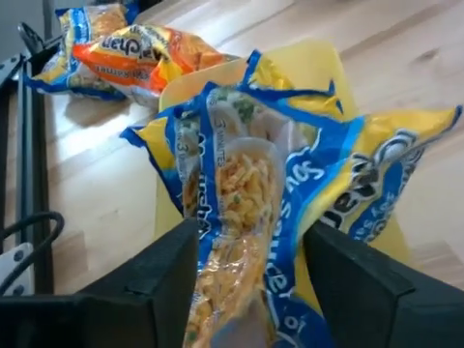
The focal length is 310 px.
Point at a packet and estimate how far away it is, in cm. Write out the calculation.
Location: (146, 54)
Edge pixels: (126, 94), (168, 28)
Size in pixels = sqrt((168 - 126)**2 + (94 - 28)**2) = 78 px
Actual size ~ 7.5 cm
Distance = focal length * actual size / size in pixels = 310 * 7.5 / 78 = 29.8 cm
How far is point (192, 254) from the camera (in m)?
0.093
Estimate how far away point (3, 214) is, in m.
0.325
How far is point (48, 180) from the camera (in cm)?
32.7
